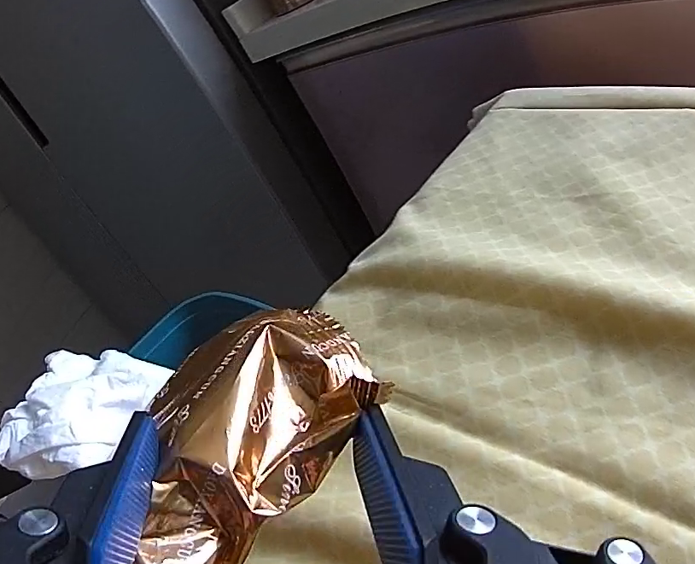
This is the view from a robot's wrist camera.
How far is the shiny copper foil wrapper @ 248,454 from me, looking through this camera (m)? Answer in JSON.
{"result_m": 0.114}
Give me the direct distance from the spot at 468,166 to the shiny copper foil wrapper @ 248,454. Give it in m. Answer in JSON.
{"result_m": 0.247}
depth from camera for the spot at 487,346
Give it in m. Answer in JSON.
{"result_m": 0.212}
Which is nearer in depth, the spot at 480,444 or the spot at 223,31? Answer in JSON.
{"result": "spot at 480,444"}
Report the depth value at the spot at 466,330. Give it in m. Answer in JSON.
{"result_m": 0.223}
